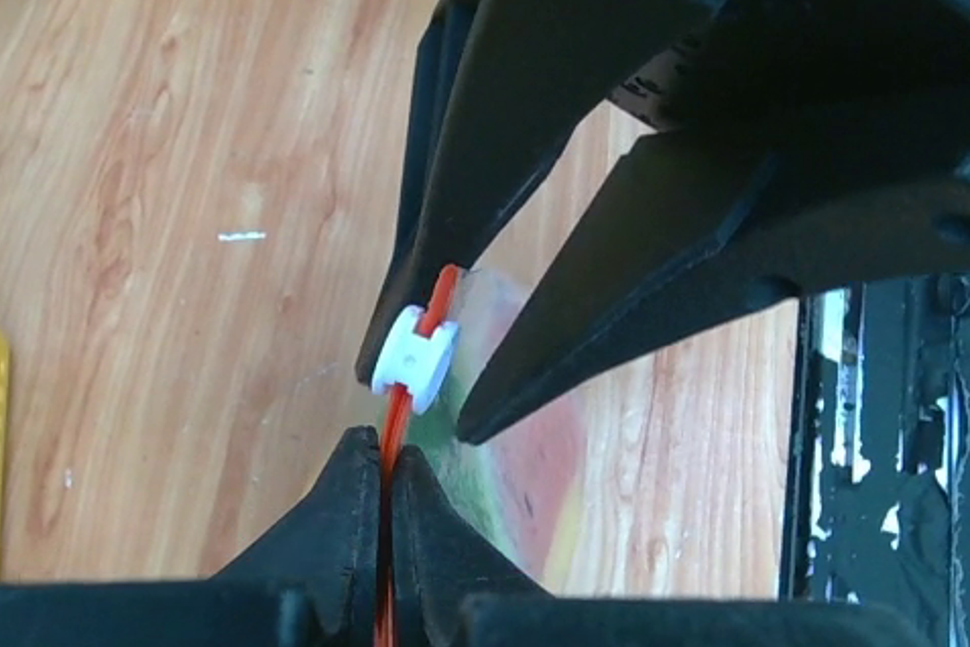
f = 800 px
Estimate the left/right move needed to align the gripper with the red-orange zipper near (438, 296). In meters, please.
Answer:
right 0.009 m
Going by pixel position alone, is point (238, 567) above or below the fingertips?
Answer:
below
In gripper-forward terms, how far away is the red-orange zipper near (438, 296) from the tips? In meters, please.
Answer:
around 0.012 m
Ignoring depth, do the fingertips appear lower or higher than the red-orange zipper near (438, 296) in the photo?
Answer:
lower
